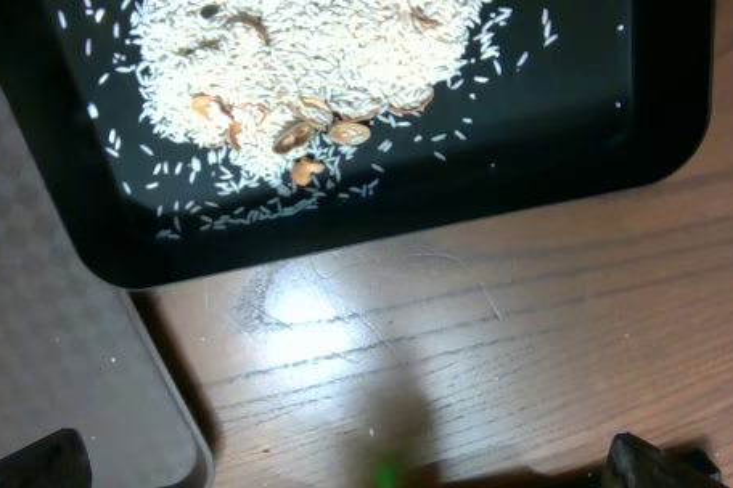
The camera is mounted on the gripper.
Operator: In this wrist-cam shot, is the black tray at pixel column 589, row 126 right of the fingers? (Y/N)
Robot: Y
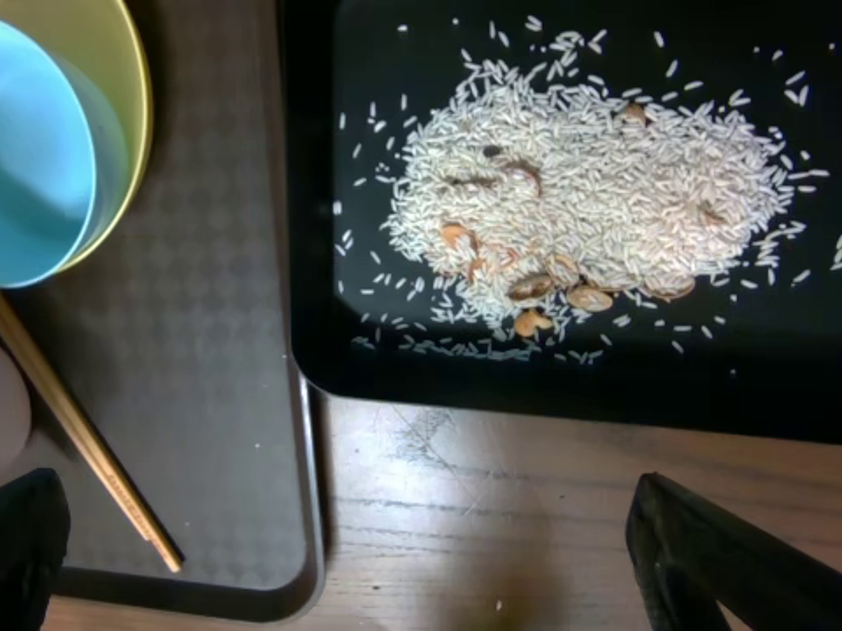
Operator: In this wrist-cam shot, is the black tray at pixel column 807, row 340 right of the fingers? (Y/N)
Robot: Y
